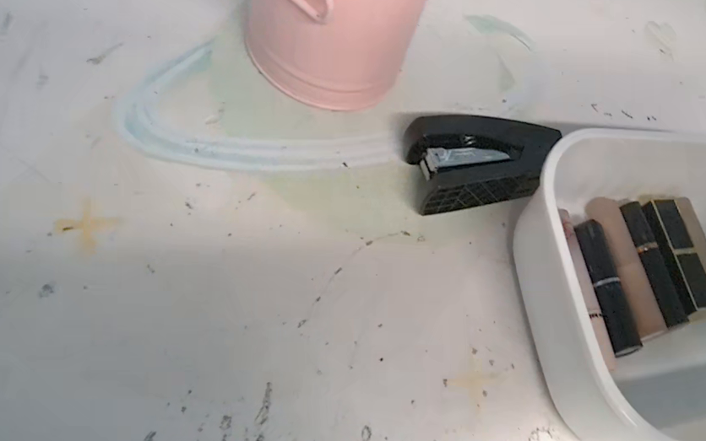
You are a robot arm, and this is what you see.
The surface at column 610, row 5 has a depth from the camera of 18 in.
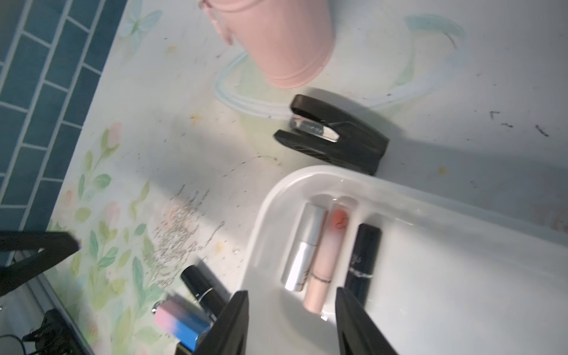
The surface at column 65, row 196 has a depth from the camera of 15 in.
